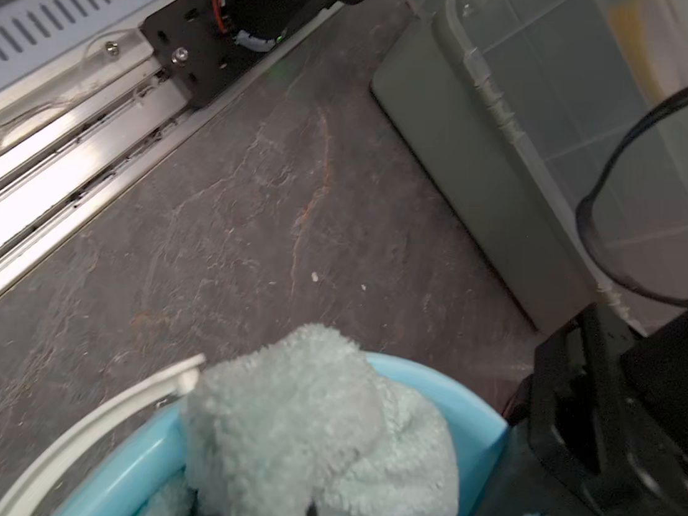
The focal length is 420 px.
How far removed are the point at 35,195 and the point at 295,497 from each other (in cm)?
26.7

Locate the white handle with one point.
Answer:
(36,482)

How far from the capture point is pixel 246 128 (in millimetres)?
363

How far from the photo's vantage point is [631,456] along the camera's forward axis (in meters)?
0.108

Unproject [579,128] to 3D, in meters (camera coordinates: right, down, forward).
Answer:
(0.202, -0.106, 0.430)

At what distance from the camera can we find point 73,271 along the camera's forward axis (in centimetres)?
24.5

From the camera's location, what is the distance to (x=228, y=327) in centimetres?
31.1

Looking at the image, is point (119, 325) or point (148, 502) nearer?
point (148, 502)

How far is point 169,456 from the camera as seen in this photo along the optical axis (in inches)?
3.37

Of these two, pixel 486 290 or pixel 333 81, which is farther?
pixel 486 290

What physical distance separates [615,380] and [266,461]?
112 mm

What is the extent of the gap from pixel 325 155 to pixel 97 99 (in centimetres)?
20.8

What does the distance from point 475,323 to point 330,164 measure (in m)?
0.250

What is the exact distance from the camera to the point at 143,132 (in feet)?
0.988

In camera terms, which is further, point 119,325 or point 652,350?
point 119,325

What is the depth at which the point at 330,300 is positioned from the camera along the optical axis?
0.386 metres

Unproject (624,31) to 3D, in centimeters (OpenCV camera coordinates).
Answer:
(20.5, -15.8, 37.8)

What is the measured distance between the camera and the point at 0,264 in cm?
21.9
